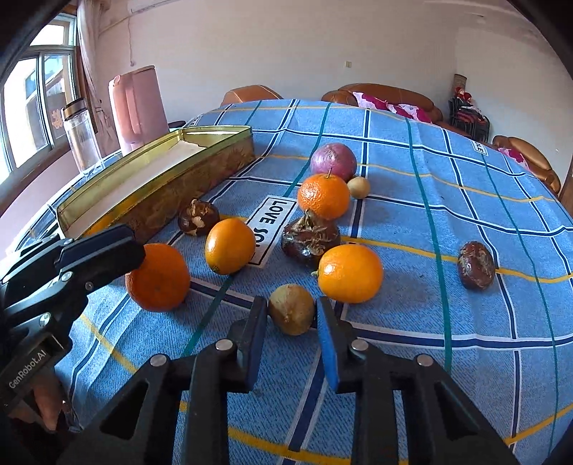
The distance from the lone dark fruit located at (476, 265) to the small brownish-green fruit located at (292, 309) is 0.142 m.
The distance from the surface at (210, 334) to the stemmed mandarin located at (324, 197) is 0.134 m.
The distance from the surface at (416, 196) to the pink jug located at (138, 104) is 0.541 m.
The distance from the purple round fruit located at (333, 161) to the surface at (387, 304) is 0.145 m.
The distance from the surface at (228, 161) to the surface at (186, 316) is 0.205 m.
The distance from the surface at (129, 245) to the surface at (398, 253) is 0.185 m.
